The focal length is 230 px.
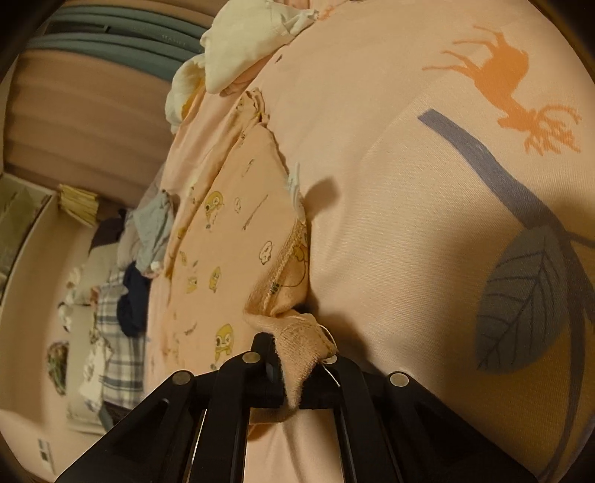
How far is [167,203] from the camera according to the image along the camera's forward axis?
602 mm

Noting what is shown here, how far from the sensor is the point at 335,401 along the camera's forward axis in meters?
0.064

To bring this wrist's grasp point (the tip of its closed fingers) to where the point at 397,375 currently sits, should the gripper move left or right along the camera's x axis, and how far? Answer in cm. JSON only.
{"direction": "right", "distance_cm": 3.2}

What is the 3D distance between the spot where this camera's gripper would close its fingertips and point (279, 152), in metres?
0.112

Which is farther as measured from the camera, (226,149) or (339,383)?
(226,149)

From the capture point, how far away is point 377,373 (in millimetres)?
70

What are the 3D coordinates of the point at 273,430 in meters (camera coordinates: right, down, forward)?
(-0.011, 0.082, 0.083)

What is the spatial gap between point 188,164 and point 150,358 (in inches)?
21.93

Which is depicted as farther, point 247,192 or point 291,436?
point 247,192

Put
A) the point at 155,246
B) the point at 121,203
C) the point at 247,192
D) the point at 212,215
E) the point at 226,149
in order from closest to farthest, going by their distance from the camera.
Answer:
the point at 247,192, the point at 212,215, the point at 226,149, the point at 155,246, the point at 121,203

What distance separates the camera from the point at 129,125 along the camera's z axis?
0.933 metres

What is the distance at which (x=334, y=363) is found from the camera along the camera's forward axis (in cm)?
7.3

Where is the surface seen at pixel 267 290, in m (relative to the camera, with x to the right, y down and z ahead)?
(-0.013, 0.017, 0.106)

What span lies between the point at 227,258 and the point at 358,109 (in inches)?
5.29

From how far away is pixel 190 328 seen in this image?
8.29 inches

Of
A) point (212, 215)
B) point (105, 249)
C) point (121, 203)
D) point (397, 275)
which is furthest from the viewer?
point (121, 203)

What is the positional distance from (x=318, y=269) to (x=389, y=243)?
3.3cm

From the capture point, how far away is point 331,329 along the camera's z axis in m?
0.088

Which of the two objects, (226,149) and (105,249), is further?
(105,249)

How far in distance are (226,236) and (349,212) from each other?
12.4 centimetres

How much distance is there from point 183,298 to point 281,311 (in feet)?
0.684

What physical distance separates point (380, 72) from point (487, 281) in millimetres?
114

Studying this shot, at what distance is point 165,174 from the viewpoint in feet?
2.001

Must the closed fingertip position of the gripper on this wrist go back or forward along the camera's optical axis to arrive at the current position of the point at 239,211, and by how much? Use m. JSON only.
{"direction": "forward", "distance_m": 0.044}

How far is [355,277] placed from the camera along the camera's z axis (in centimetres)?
7.7

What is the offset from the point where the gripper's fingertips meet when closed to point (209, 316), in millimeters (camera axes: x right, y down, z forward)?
(-71, 13, 43)

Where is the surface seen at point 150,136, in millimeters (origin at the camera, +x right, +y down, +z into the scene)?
(-889, -724, 1046)
